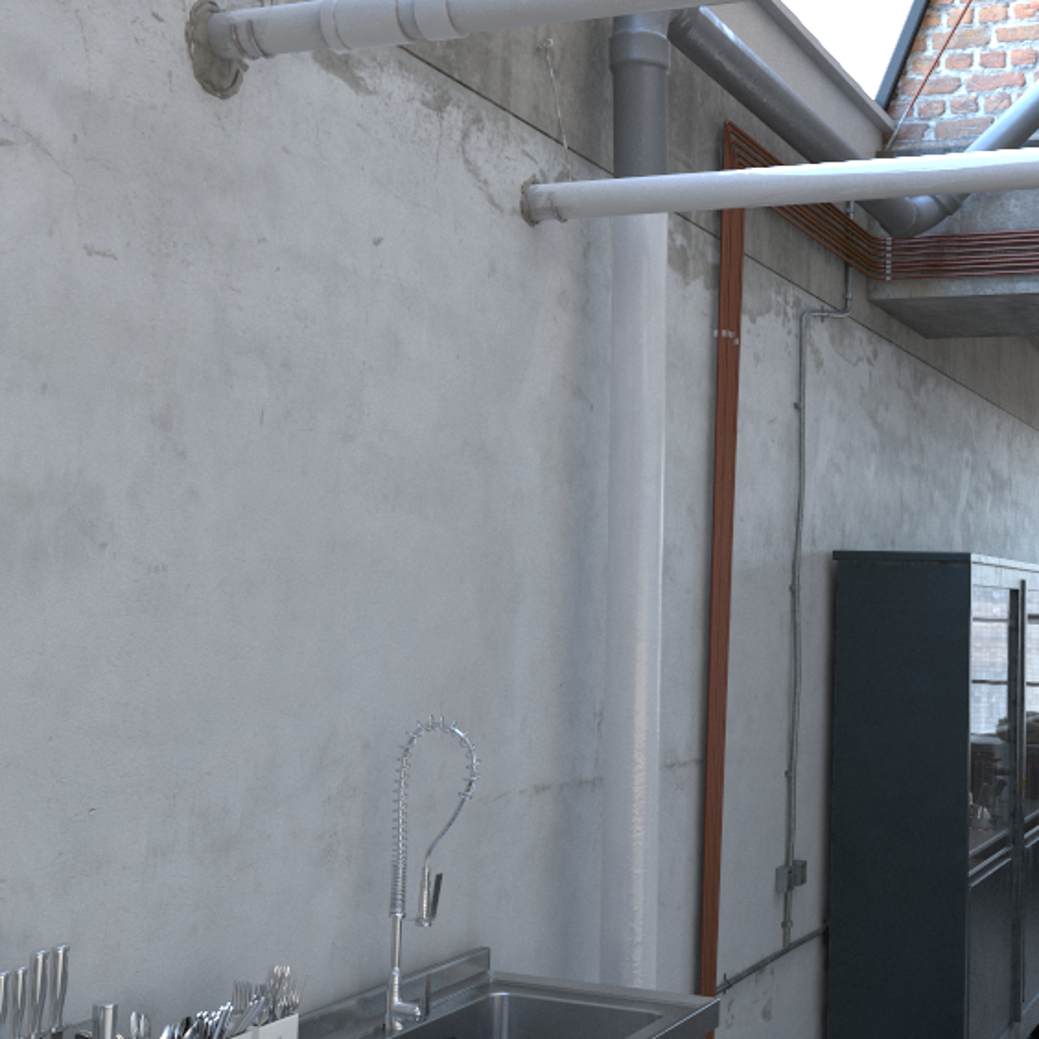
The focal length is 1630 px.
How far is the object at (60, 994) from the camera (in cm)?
252.1
